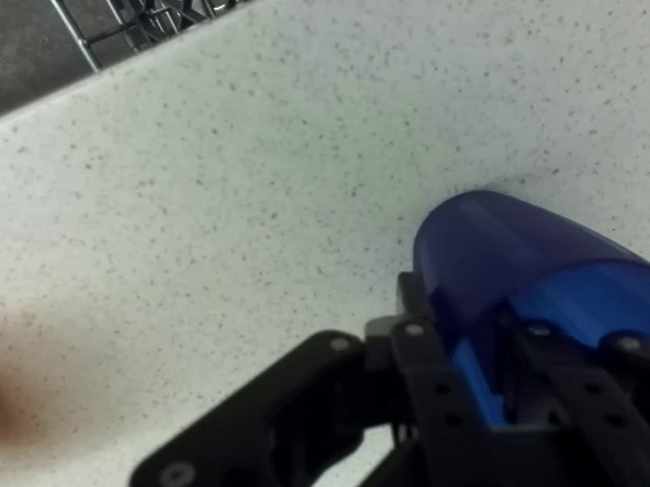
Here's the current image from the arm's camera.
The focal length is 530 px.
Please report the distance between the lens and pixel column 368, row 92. approx. 18.8 centimetres
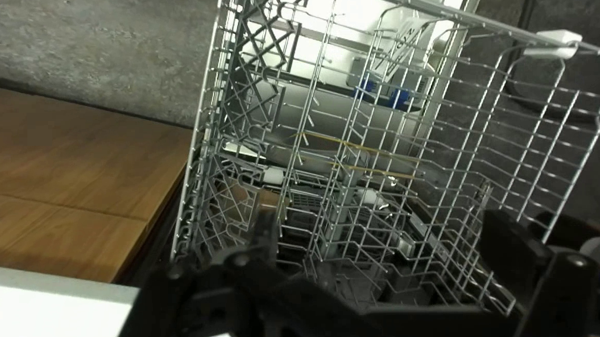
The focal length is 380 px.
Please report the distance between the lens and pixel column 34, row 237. approx. 45.1 centimetres
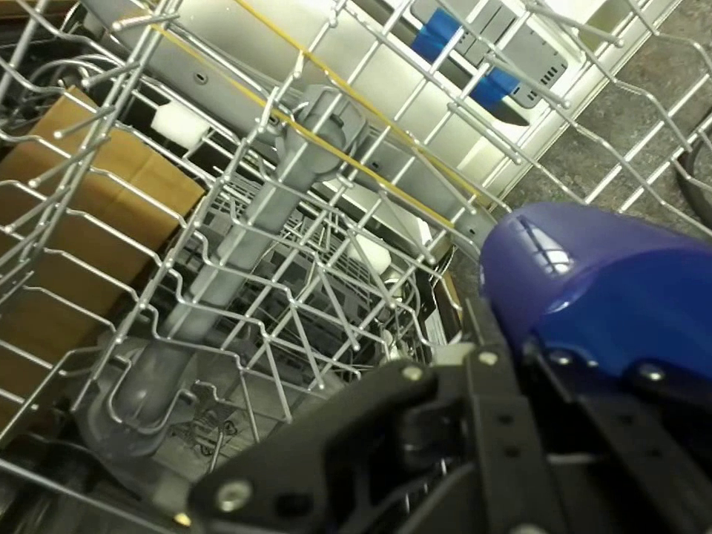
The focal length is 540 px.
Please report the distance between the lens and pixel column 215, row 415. approx. 43.7 centimetres
